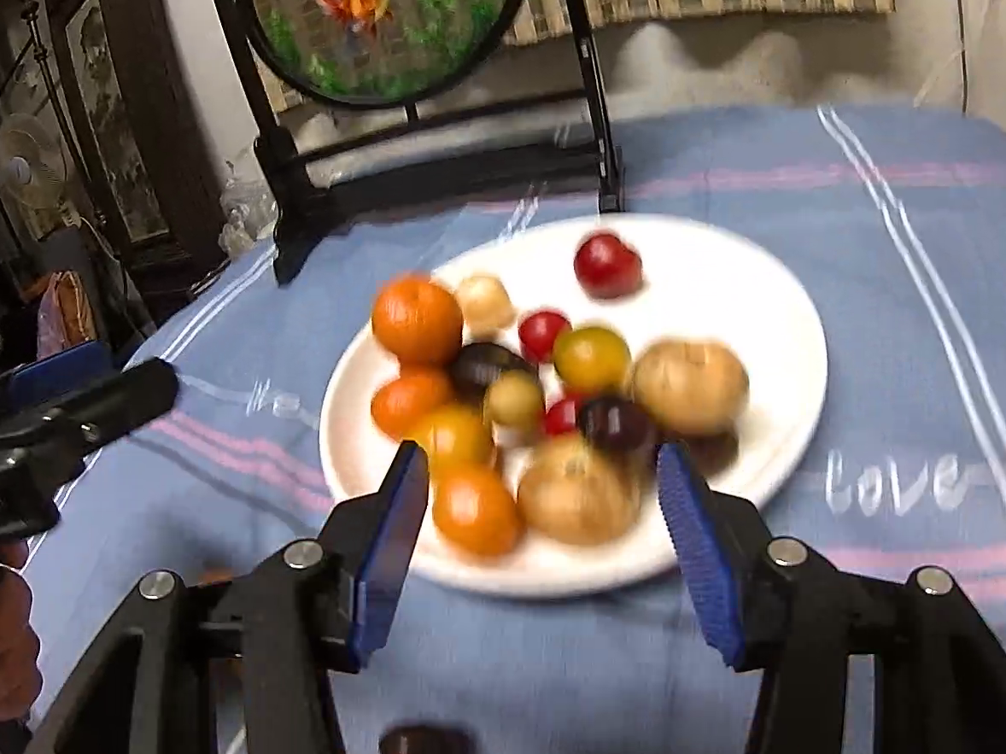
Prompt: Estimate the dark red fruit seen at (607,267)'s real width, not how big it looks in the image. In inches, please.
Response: approximately 1.6 in

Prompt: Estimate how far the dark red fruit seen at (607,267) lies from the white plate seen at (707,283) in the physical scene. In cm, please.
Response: approximately 6.0 cm

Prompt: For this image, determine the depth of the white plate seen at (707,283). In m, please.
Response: approximately 0.296 m

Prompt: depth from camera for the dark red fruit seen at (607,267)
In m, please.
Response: approximately 0.307 m

